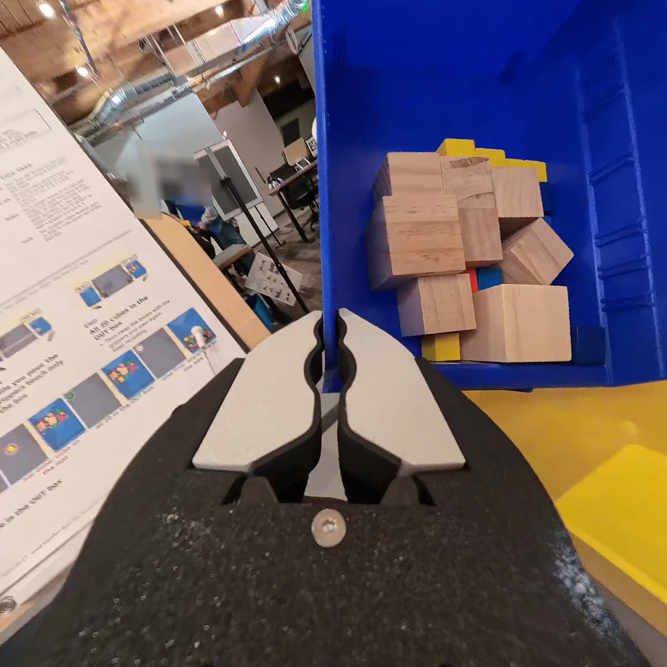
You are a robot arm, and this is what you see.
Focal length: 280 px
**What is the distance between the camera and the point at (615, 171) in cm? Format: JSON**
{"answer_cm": 18.7}

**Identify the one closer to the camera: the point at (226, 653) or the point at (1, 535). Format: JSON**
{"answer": "point at (226, 653)"}

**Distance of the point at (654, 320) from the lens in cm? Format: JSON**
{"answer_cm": 17.1}

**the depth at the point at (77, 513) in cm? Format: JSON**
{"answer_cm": 22.5}

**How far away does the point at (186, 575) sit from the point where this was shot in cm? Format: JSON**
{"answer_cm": 4.3}

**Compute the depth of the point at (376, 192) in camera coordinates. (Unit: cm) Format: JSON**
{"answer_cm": 20.9}

